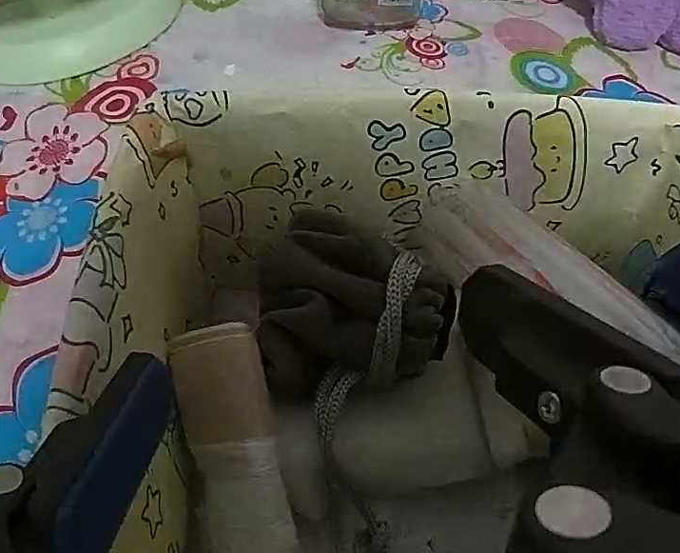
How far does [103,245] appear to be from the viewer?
0.13 metres

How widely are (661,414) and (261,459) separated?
10.9cm

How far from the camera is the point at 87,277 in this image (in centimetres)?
12.2

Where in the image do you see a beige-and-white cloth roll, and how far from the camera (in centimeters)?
(242, 474), 14.8 centimeters

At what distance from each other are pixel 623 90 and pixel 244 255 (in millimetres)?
294

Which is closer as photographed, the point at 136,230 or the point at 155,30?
the point at 136,230

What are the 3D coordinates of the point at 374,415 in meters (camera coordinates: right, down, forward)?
(0.010, 0.041, 0.169)

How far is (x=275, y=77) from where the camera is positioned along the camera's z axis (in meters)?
0.34

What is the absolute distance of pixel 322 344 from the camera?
0.532ft

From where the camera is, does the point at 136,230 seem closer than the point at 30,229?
Yes

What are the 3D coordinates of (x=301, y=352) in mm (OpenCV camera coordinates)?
(-11, 21, 163)

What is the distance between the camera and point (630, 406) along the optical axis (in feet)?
0.22

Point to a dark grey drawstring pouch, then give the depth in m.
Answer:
[346,303], 0.165 m

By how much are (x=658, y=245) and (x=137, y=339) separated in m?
0.18

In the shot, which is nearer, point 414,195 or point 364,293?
point 364,293

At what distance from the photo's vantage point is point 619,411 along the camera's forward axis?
0.216ft

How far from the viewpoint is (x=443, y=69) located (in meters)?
0.35

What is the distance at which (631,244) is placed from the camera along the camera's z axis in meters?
0.21

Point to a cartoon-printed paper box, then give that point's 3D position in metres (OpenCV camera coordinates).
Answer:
[546, 131], at (0.067, -0.046, 0.176)

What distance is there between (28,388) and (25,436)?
20mm
